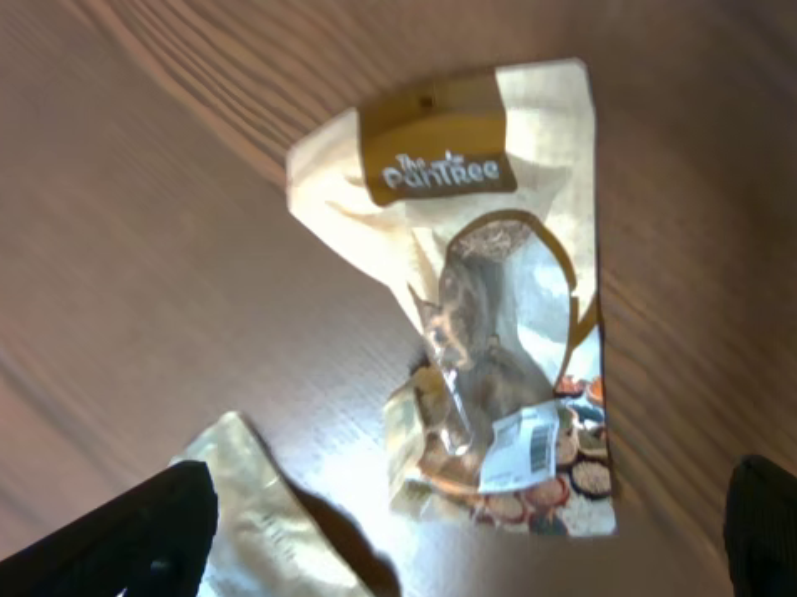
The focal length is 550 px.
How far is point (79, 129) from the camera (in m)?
0.299
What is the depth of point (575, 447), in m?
0.276
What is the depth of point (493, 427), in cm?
23.9
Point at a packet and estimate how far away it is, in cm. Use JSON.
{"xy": [441, 176], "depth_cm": 24.8}
